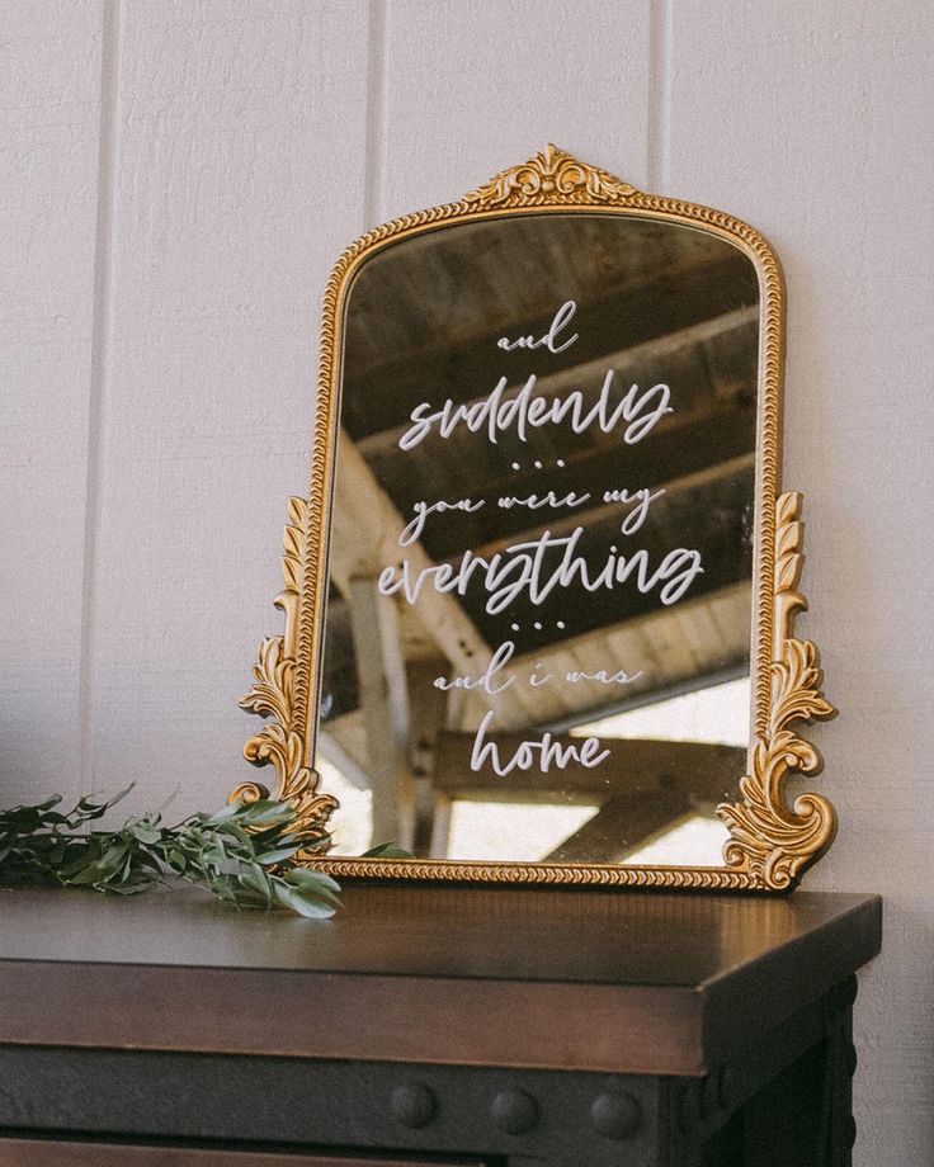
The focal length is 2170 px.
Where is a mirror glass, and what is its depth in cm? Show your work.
Location: (543, 541)
Edge pixels: (518, 860), (569, 211)
Size in the image = sqrt((569 - 518)^2 + (860 - 211)^2) = 651 px
True size: about 48.5 cm
Depth = focal length * true size / size in the image = 2170 * 48.5 / 651 = 161.7 cm
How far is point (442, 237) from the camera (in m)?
1.678
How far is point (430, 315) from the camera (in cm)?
166.9
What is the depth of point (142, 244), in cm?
177.4
